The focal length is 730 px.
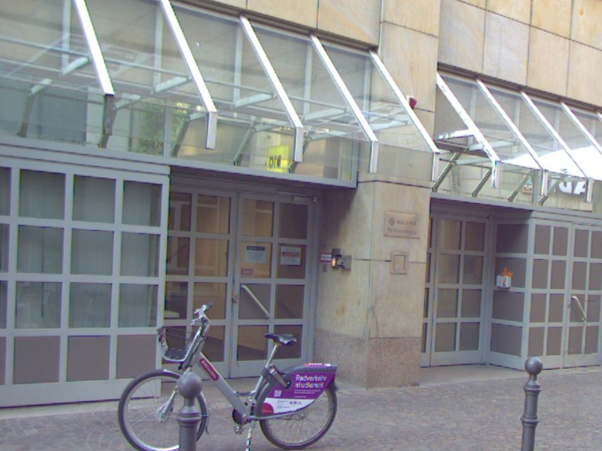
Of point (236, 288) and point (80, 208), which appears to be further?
point (236, 288)

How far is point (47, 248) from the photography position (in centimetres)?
710

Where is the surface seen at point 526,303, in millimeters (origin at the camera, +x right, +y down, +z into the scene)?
(3367, 1107, 10703)

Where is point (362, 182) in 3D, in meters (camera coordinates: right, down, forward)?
(0.74, -0.48, 8.72)

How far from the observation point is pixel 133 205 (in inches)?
300

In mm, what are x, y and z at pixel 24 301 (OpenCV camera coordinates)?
(-2556, 694, 6930)

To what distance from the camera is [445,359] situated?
10648mm

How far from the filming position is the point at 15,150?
6765 millimetres

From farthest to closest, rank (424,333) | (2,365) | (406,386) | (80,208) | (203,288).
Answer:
1. (203,288)
2. (424,333)
3. (406,386)
4. (80,208)
5. (2,365)

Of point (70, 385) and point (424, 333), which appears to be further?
point (424, 333)

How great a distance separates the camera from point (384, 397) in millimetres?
8202

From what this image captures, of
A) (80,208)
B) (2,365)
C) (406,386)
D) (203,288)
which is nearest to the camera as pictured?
(2,365)

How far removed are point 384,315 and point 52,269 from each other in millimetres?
3802

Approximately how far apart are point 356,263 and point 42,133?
3.75 m

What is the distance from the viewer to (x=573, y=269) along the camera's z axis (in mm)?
11356

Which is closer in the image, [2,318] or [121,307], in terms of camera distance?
[2,318]

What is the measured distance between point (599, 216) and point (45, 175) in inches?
336

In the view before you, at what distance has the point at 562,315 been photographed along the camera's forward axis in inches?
439

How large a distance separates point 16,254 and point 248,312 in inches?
117

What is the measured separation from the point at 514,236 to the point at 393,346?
3.17m

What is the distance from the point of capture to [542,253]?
10.9 metres

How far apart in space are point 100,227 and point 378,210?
3.25 metres

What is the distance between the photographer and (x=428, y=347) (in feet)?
34.7
